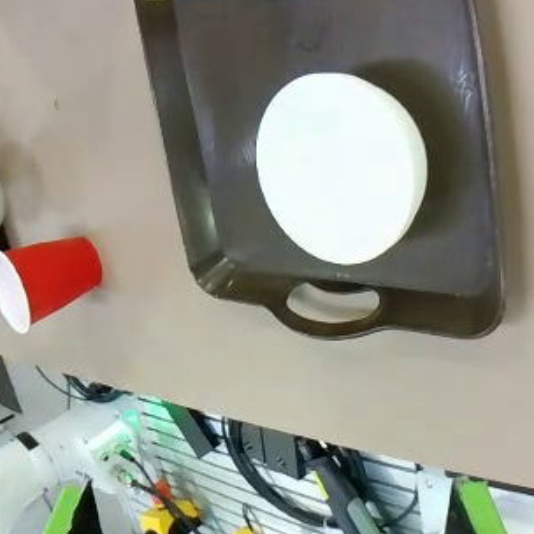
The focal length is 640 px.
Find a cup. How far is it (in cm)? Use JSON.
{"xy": [36, 280], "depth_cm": 65.0}
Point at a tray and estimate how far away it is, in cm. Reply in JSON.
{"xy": [387, 13], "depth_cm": 34.8}
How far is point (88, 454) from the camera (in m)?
1.10
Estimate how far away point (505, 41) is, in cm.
30.7
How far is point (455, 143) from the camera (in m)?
0.35
